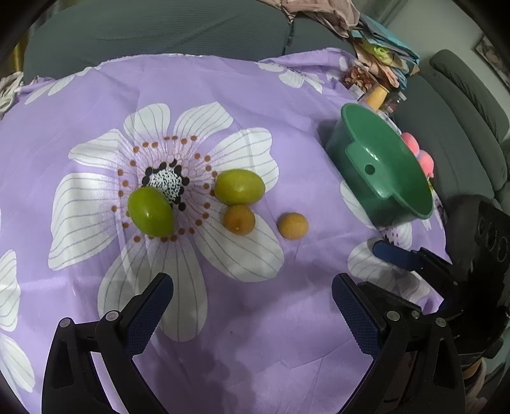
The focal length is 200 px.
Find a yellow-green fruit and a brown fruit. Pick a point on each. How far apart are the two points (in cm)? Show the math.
Yellow-green fruit: pixel (236, 186), depth ≈ 16.4 cm
Brown fruit: pixel (238, 219), depth ≈ 15.9 cm
Offset across the image ≈ 2.8 cm
Depth offset = 16.4 − 15.9 = 0.5 cm
Distance = √(offset across the image² + depth offset²) = √(2.8² + 0.5²) = 2.8 cm
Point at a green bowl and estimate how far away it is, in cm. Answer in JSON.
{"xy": [363, 135], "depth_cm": 29.3}
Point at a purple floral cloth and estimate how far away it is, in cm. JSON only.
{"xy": [252, 334], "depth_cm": 13.7}
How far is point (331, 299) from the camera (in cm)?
16.5
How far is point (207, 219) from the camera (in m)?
0.173
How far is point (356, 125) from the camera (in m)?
0.278
